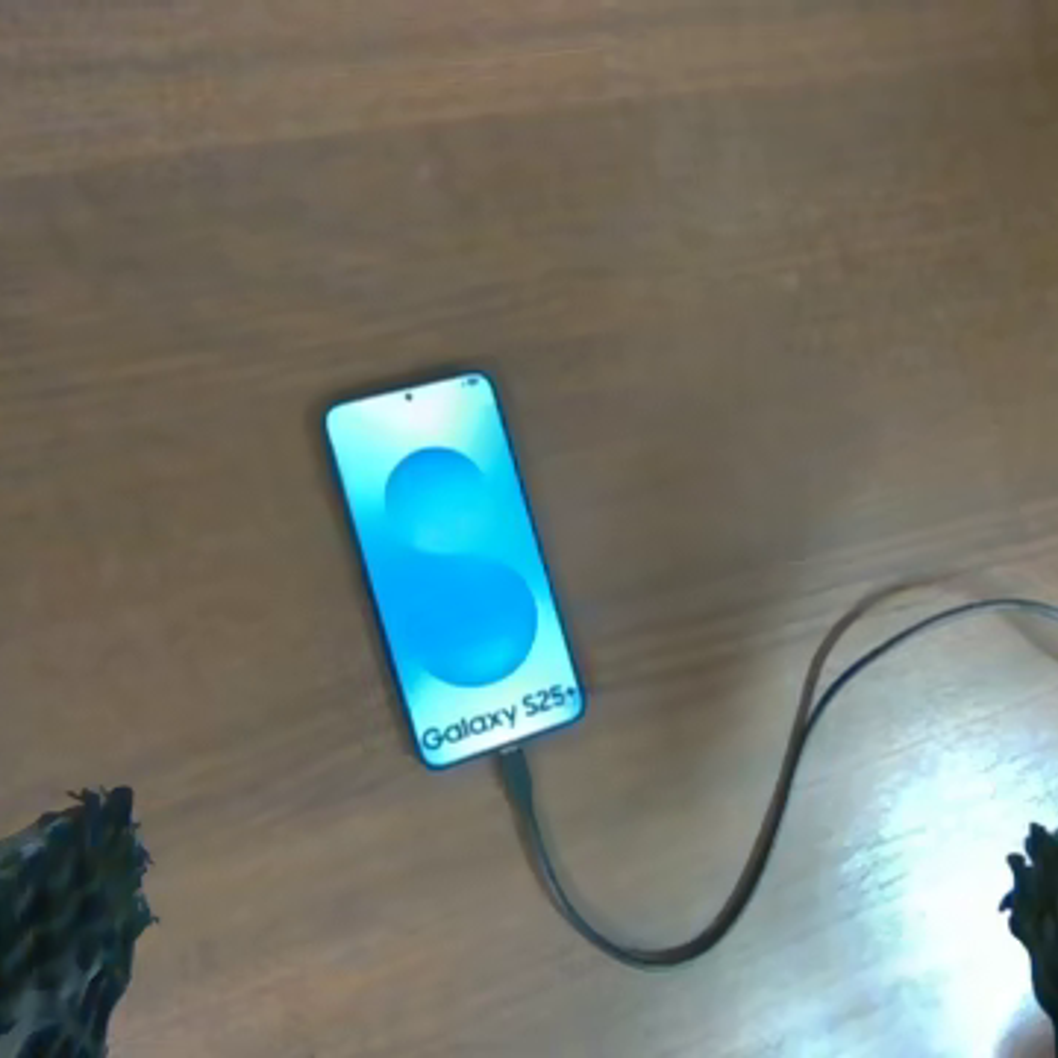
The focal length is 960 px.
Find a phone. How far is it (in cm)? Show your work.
Location: (474, 636)
Endpoints: (402, 390), (505, 746)
Size in pixels = √((505 - 402)² + (746 - 390)²) = 371 px
Actual size ≈ 15.7 cm
Depth = focal length × actual size / size in pixels = 960 × 15.7 / 371 = 40.6 cm
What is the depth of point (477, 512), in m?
0.410
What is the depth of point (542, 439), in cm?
42.8
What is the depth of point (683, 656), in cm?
44.1
